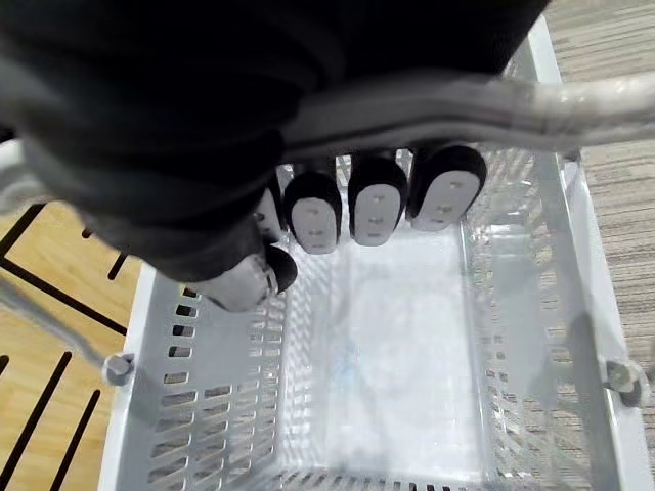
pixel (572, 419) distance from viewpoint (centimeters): 13
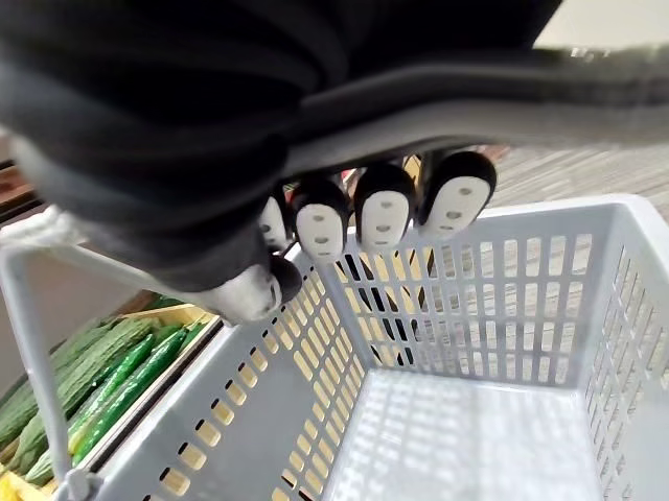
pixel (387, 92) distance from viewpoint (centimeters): 6
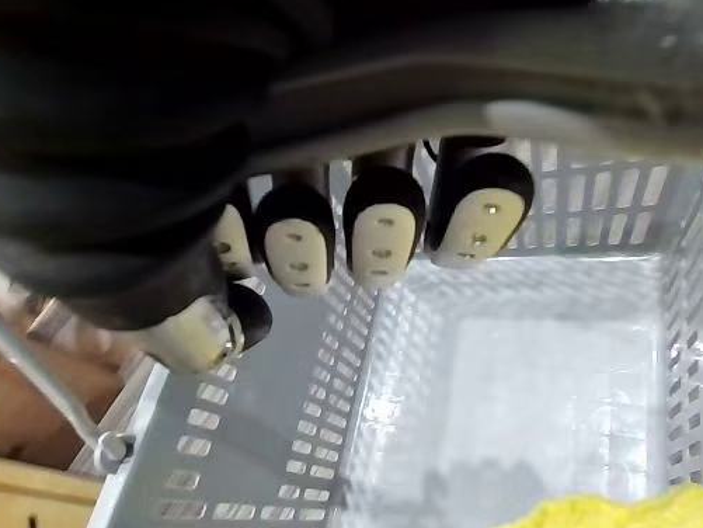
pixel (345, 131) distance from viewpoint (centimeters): 7
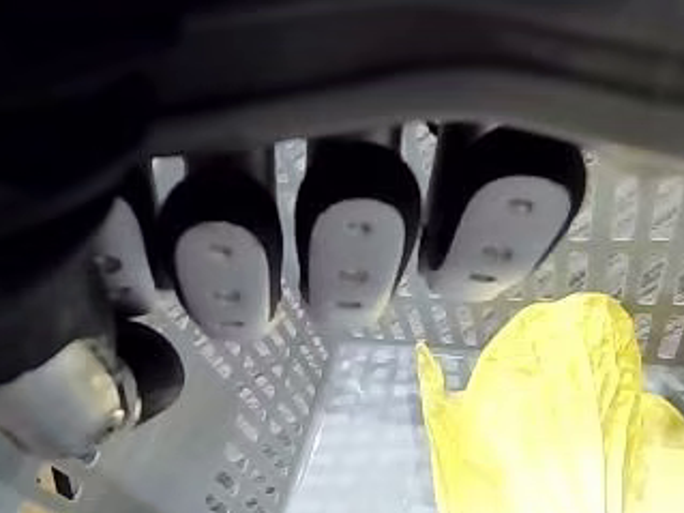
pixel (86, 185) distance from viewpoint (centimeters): 6
